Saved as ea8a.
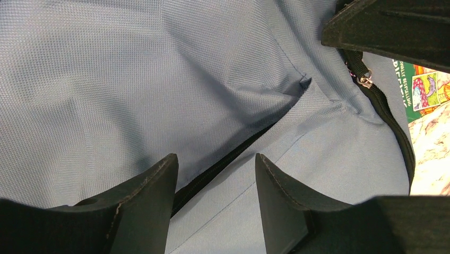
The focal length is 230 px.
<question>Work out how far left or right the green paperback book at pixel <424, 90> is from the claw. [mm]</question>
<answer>Something like 226 mm right.</answer>
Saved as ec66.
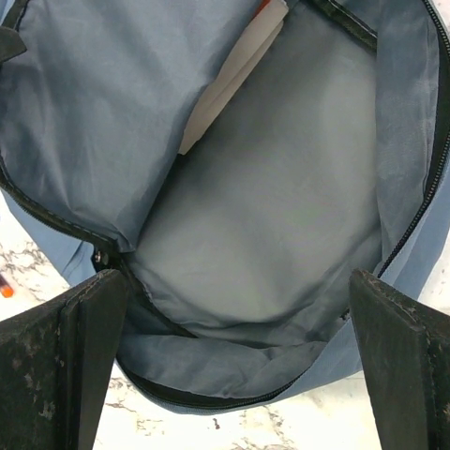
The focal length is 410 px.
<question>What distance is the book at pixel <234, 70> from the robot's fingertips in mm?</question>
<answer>Distance is 195 mm.</answer>
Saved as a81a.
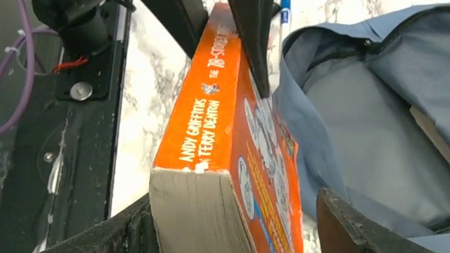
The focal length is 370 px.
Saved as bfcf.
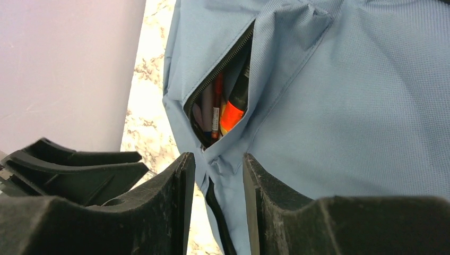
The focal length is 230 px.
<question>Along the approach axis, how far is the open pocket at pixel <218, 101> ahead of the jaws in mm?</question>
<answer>The open pocket at pixel <218, 101>: 122 mm.</answer>
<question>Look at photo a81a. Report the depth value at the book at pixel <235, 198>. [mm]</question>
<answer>Close to 107 mm.</answer>
